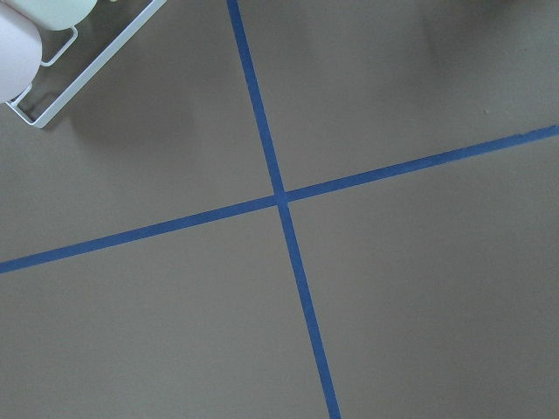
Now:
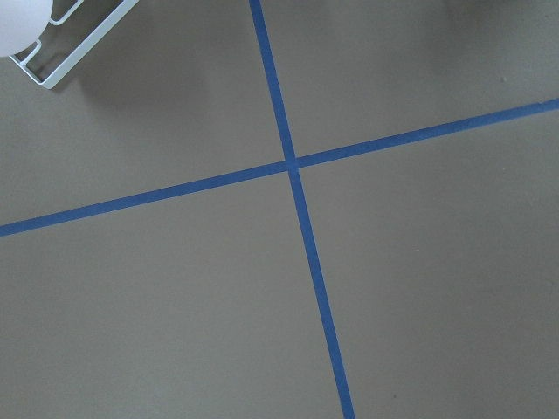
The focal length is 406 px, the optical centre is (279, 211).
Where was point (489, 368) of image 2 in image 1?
[480, 396]
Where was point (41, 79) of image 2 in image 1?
[32, 119]
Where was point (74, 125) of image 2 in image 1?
[66, 164]
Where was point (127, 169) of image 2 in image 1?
[119, 206]
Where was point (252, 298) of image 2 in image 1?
[245, 331]
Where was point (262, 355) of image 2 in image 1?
[255, 388]
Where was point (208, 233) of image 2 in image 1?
[199, 268]
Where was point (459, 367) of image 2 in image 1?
[450, 395]
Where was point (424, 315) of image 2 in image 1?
[415, 344]
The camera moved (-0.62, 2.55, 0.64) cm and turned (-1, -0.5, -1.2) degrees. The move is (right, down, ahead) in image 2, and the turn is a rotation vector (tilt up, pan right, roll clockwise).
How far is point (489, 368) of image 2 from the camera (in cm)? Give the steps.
Match in image 1: (480, 396)
Lens distortion: small
Without the rotation = (480, 396) rotated by (1, 0.5, 1.2) degrees = (479, 392)
Parallax in y = 392 - 368 = 24 px
Pixels from centre = 392 - 211 = 181 px
Depth = (focal length * move down - pixels from centre * move ahead) / parallax = (406 * 2.55 - 181 * 0.64) / 24 = (1035.3 - 115.84) / 24 = 919.46 / 24 = 38.3 cm
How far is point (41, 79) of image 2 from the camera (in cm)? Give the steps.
Match in image 1: (32, 119)
Lens distortion: small
Without the rotation = (32, 119) rotated by (1, 0.5, 1.2) degrees = (38, 107)
Parallax in y = 107 - 79 = 28 px
Pixels from centre = 107 - 211 = -104 px
Depth = (focal length * move down - pixels from centre * move ahead) / parallax = (406 * 2.55 - (-104) * 0.64) / 28 = (1035.3 - (-66.56)) / 28 = 1101.86 / 28 = 39.4 cm
